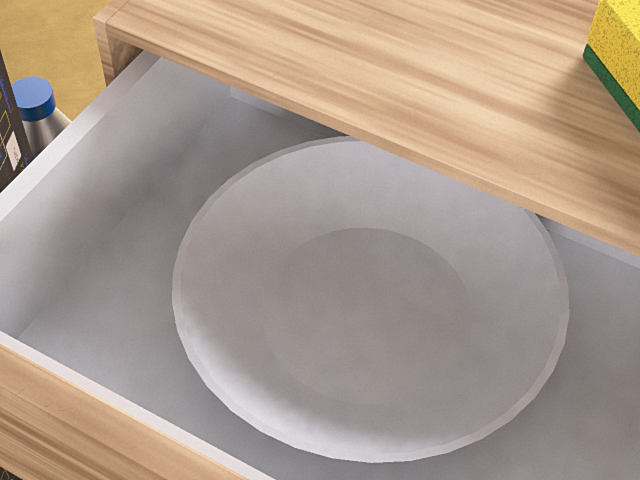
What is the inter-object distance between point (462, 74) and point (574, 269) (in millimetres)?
98

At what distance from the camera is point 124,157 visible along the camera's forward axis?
38.8 centimetres

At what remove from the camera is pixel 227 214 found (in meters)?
0.384

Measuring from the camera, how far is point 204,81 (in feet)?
1.386

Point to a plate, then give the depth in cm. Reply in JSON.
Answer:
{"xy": [368, 303], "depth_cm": 38.0}

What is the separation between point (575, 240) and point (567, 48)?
0.084 metres

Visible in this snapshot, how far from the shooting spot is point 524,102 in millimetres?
342

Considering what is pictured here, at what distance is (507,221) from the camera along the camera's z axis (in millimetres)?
385

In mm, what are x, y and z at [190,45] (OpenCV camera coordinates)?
(-46, -69, 356)

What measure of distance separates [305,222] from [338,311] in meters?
0.042

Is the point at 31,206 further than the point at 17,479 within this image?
No

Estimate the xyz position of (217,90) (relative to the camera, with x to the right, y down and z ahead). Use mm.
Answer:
(-45, -65, 437)

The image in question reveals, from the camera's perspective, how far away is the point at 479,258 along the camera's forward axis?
38.7 cm

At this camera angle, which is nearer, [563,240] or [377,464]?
[377,464]

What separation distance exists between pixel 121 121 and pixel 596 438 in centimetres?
20.7

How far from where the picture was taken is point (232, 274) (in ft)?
1.239

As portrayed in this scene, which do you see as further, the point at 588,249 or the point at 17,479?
the point at 17,479

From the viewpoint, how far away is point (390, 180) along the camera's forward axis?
0.403 meters
